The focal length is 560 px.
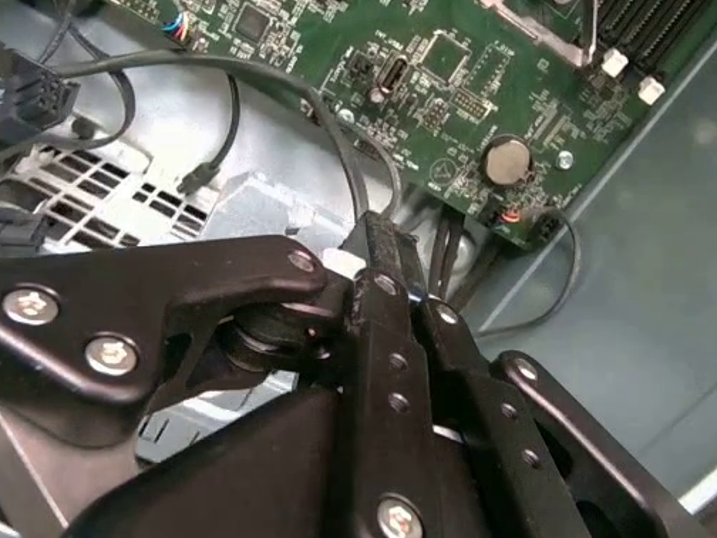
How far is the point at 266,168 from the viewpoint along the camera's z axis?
270 mm

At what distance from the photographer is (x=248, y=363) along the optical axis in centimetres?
10.9

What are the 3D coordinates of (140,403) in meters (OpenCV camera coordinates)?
(-0.026, 0.016, 0.066)

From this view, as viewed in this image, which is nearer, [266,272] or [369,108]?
[266,272]

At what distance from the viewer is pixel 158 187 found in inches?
10.37

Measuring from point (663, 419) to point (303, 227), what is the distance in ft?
0.417

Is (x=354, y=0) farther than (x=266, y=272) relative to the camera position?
Yes

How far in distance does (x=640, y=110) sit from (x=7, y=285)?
10.38 inches

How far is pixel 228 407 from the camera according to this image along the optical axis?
212 mm

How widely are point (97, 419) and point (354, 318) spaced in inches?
2.17

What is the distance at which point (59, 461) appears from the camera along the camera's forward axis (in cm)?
6.3

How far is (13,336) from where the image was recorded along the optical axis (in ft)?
0.207

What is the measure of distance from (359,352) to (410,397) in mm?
11

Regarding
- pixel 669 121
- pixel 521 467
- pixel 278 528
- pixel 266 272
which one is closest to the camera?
pixel 278 528

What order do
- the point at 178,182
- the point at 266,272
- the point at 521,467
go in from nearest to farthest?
the point at 521,467 < the point at 266,272 < the point at 178,182

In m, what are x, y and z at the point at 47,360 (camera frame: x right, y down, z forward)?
(-0.036, 0.011, 0.063)

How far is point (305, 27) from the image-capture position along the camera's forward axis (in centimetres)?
23.3

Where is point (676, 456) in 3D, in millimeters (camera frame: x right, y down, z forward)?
(90, 53, 159)

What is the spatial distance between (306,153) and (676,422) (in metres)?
0.185

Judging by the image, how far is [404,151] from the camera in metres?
0.258

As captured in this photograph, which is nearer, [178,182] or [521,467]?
[521,467]

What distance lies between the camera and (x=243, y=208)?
177mm

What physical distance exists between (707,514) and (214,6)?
0.241 m
